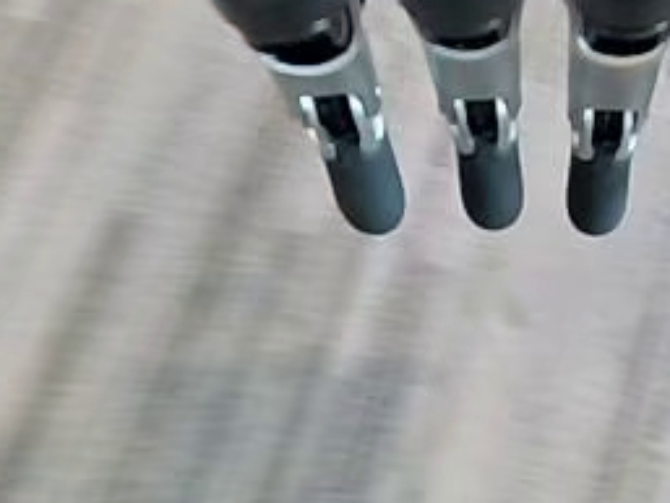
(1) distance camera the surface at (660, 467)
Solution: Approx. 516 millimeters.
(2) From where this photo was taken, how far away is the surface at (238, 277)?
Solution: Approx. 609 millimeters.
(3) What's the z-distance of the surface at (348, 355) from the camera?
Solution: Approx. 578 millimeters.
(4) What is the direct line distance between the surface at (238, 277) and the surface at (522, 350)?
Solution: Approx. 214 millimeters.
(5) How far back from the lens is the surface at (577, 274)?
Solution: Approx. 568 millimeters.
(6) From where this photo was taken, how far away is the surface at (392, 301)?
Solution: Approx. 586 millimeters.
(7) What's the range from the camera to the surface at (606, 431)?
Solution: Approx. 530 millimeters.
